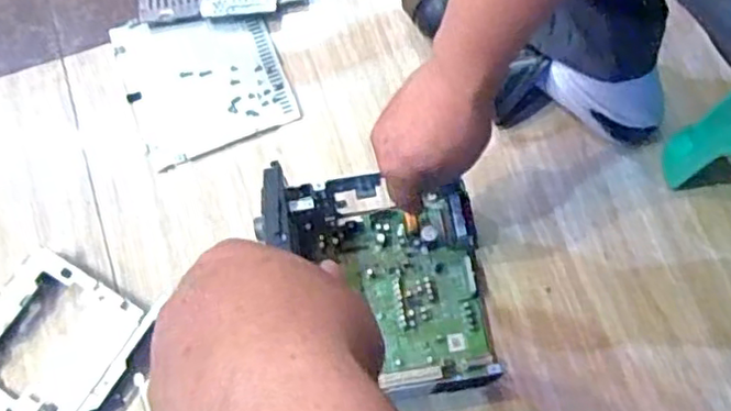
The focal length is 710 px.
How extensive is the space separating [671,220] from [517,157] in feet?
0.528

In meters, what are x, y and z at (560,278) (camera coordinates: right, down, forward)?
(0.185, 0.070, 0.667)

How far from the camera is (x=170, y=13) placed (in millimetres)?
794

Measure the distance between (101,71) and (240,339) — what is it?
0.648m

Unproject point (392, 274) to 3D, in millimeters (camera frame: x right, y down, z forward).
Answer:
(26, 64, 667)

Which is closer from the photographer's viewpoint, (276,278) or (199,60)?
(276,278)

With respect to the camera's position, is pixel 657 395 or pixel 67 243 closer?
pixel 657 395

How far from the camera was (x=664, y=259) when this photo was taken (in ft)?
2.169

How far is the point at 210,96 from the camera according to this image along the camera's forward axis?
0.763m

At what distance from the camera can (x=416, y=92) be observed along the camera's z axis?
47.8 cm

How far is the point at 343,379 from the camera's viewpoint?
0.187 meters

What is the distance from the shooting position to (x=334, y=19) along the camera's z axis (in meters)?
0.770

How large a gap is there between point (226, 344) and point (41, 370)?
1.776ft

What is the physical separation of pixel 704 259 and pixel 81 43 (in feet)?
2.236

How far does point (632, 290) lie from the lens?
657mm

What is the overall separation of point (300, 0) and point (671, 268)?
0.472m

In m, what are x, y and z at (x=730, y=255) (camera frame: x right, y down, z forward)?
(0.346, 0.047, 0.652)

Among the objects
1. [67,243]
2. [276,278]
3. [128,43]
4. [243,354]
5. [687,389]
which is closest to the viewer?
[243,354]

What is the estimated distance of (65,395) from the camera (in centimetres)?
65.5

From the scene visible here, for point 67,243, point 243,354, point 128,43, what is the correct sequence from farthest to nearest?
point 128,43 > point 67,243 > point 243,354

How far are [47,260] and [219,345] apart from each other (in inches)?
21.57

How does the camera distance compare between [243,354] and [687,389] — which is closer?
[243,354]

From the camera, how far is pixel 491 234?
68.2cm
